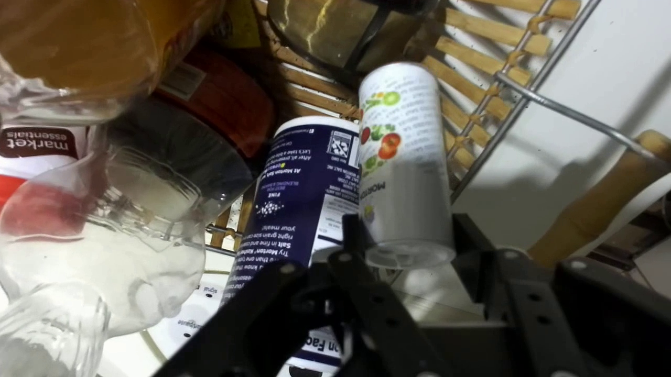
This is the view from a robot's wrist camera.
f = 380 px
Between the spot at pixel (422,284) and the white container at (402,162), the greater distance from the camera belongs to the spot at pixel (422,284).
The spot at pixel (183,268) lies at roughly 0.176 metres from the camera.
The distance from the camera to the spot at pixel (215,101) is 0.225 metres.
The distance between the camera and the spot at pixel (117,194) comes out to 0.166 metres.
